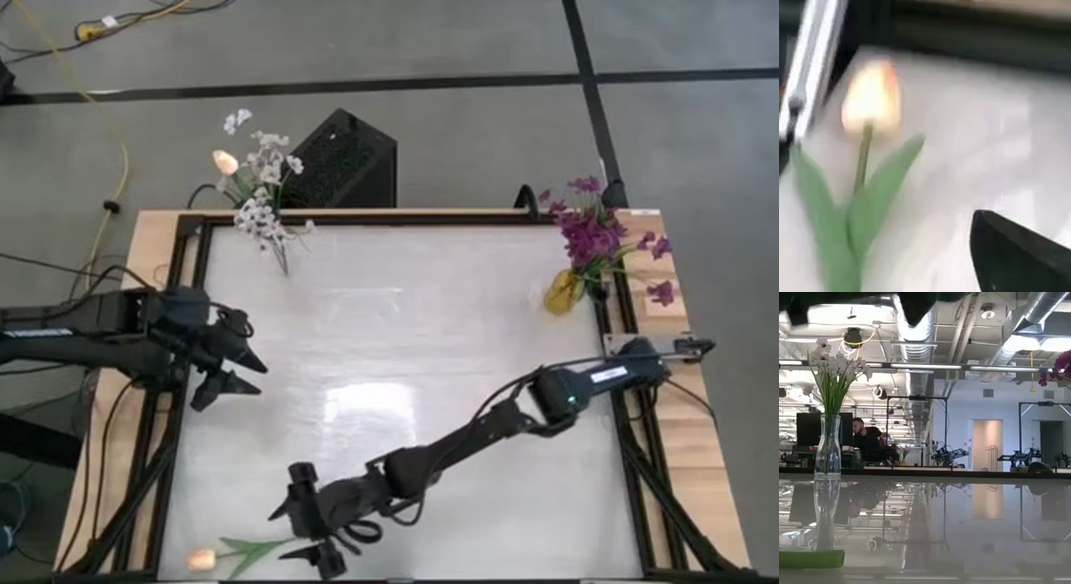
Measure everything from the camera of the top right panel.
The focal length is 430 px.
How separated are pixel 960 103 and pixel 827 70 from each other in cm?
8.3

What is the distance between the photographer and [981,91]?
28.5 cm

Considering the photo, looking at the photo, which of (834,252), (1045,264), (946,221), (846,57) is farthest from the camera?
(846,57)

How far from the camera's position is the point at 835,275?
171mm

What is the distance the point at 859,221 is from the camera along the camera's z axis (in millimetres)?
186

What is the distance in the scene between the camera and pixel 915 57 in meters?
0.307

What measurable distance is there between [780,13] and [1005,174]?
0.650ft

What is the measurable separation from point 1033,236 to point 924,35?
231mm

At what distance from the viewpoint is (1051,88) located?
293 millimetres

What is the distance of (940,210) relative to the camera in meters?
0.211

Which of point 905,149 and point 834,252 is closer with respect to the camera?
point 834,252

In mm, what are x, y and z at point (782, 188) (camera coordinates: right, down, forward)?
(-71, 22, 207)

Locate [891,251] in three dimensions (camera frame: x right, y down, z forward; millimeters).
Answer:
(-15, 47, 191)

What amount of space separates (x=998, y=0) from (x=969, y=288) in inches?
9.75

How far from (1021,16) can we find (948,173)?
0.153 metres

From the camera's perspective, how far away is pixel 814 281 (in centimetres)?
17.3

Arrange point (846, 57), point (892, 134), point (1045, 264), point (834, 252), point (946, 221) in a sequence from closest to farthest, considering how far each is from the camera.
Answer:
point (1045, 264), point (834, 252), point (946, 221), point (892, 134), point (846, 57)

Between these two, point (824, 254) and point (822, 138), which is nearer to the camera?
point (824, 254)

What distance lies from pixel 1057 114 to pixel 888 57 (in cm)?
11.3

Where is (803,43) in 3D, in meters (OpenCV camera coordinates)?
(-0.070, -0.060, 0.241)

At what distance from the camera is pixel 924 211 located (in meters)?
0.209

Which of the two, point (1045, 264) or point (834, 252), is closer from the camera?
point (1045, 264)

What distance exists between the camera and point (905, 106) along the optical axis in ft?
0.874
